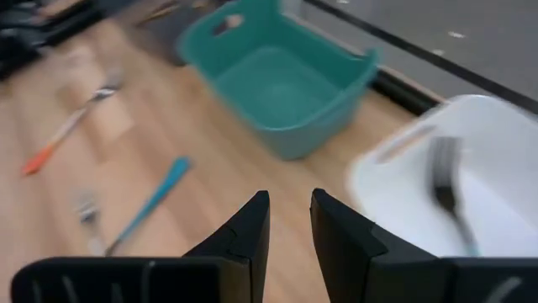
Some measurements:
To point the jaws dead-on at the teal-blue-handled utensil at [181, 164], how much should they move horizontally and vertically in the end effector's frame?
left 11.1 centimetres; down 7.1 centimetres
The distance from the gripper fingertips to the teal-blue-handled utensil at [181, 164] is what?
24.1 centimetres
